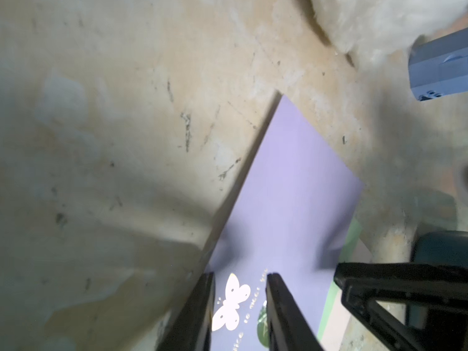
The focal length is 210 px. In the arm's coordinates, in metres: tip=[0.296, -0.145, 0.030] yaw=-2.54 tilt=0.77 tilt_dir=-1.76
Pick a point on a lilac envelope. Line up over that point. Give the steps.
Lilac envelope: pixel (294, 188)
Going straight down, the gripper lands at: (226, 270)
Offset right in the picture ≈ 0.049 m
Offset up in the picture ≈ 0.038 m
Picture right, in the arm's axes = (cos(yaw), sin(yaw)) = (cos(-2.54), sin(-2.54)) = (-0.824, -0.566)
Picture up, in the arm's axes = (-sin(yaw), cos(yaw)) = (0.566, -0.824)
Move = offset right × picture right + offset up × picture up = 0.049 × (-0.824, -0.566) + 0.038 × (0.566, -0.824) = (-0.019, -0.059) m
New position = tip + move = (0.296, -0.145) + (-0.019, -0.059) = (0.277, -0.204) m
Length of the move = √((-0.019)² + (-0.059)²) = 0.062 m
Lined up before moving (within 0.02 m)? 0.062 ≥ 0.02, so no
